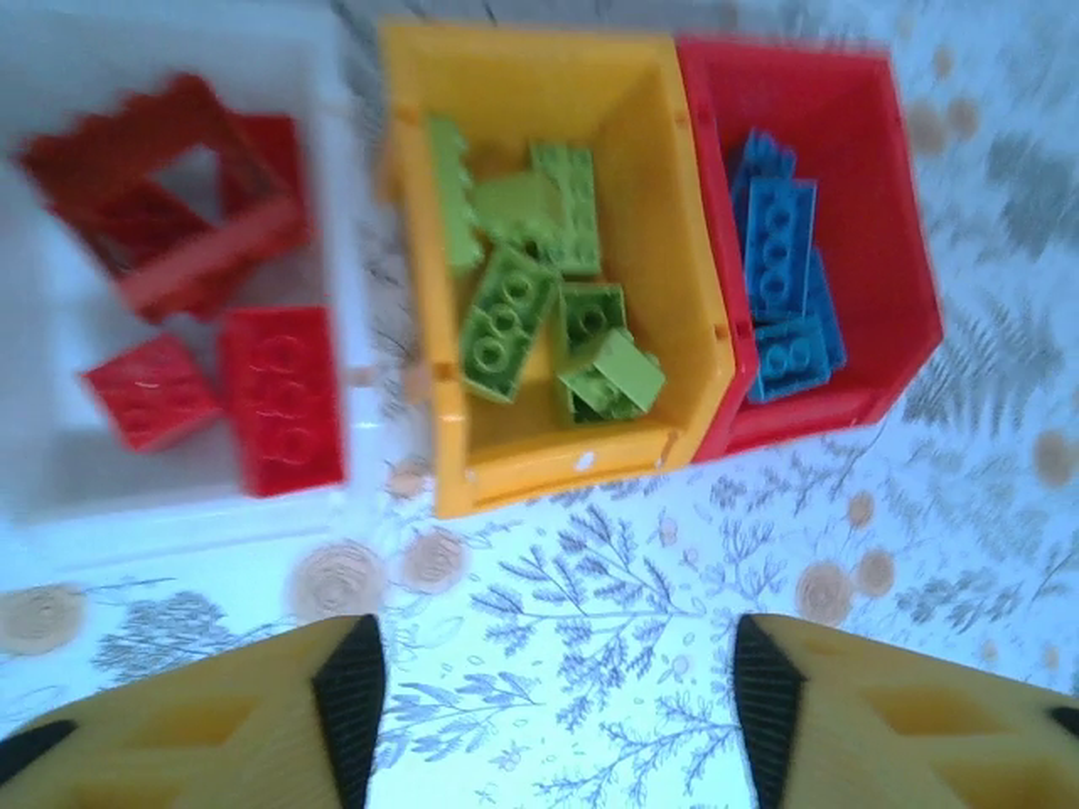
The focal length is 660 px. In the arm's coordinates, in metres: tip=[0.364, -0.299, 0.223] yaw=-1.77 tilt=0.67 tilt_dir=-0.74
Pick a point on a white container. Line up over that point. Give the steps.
White container: at (85, 501)
Spot straight below the gripper: (375, 537)
Error right in the image ≈ -0.100 m
Error up in the image ≈ 0.019 m
Image right, in the arm's axes = (cos(yaw), sin(yaw)) = (cos(-1.77), sin(-1.77)) = (-0.198, -0.980)
Image up, in the arm's axes = (-sin(yaw), cos(yaw)) = (0.980, -0.198)
Move = error right × image right + error up × image up = -0.100 × (-0.198, -0.980) + 0.019 × (0.980, -0.198) = (0.038, 0.094) m
Target = tip + move = (0.364, -0.299) + (0.038, 0.094) = (0.402, -0.205) m
Distance to move = √(0.038² + 0.094²) = 0.101 m
Lined up before moving (within 0.02 m)? 0.101 ≥ 0.02, so no
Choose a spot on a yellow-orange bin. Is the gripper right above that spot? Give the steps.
Yellow-orange bin: at (604, 93)
Spot straight below the gripper: (375, 537)
Error right in the image ≈ 0.085 m
Error up in the image ≈ 0.186 m
Image right, in the arm's axes = (cos(yaw), sin(yaw)) = (cos(-1.77), sin(-1.77)) = (-0.198, -0.980)
Image up, in the arm's axes = (-sin(yaw), cos(yaw)) = (0.980, -0.198)
Move = error right × image right + error up × image up = 0.085 × (-0.198, -0.980) + 0.186 × (0.980, -0.198) = (0.165, -0.120) m
Target = tip + move = (0.364, -0.299) + (0.165, -0.120) = (0.529, -0.419) m
Distance to move = √(0.165² + (-0.120)²) = 0.204 m
Lined up (within 0.02 m)? 0.204 ≥ 0.02, so no
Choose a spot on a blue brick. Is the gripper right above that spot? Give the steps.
Blue brick: at (793, 353)
Spot straight below the gripper: (375, 537)
Error right in the image ≈ 0.193 m
Error up in the image ≈ 0.083 m
Image right, in the arm's axes = (cos(yaw), sin(yaw)) = (cos(-1.77), sin(-1.77)) = (-0.198, -0.980)
Image up, in the arm's axes = (-sin(yaw), cos(yaw)) = (0.980, -0.198)
Move = error right × image right + error up × image up = 0.193 × (-0.198, -0.980) + 0.083 × (0.980, -0.198) = (0.043, -0.206) m
Target = tip + move = (0.364, -0.299) + (0.043, -0.206) = (0.407, -0.505) m
Distance to move = √(0.043² + (-0.206)²) = 0.210 m
Lined up (within 0.02 m)? 0.210 ≥ 0.02, so no
